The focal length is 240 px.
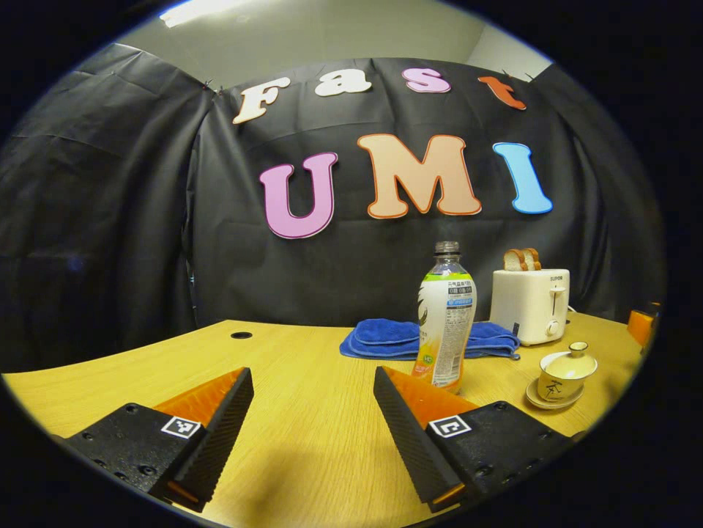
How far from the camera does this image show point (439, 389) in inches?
4.31

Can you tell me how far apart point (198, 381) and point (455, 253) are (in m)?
0.384

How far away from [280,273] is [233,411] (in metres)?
0.641

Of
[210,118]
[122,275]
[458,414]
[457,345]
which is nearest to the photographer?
[458,414]

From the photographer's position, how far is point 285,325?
605 mm

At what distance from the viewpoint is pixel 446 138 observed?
64.2cm

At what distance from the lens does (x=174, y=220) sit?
623 mm

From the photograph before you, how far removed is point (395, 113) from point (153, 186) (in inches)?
35.63

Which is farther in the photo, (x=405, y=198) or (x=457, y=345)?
(x=405, y=198)

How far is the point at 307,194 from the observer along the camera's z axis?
702mm

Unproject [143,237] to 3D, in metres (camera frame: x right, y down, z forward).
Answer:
(-0.662, -0.100, 0.531)

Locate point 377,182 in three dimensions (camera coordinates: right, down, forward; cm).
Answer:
(8.4, -27.6, 66.7)

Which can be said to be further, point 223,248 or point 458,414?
point 223,248

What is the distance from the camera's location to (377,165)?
2.194ft

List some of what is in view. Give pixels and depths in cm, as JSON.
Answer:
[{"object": "blue towel", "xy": [385, 337], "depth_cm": 42.2}]

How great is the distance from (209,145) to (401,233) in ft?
2.676

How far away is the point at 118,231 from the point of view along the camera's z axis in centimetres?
45.0

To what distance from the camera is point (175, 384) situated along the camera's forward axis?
220 millimetres
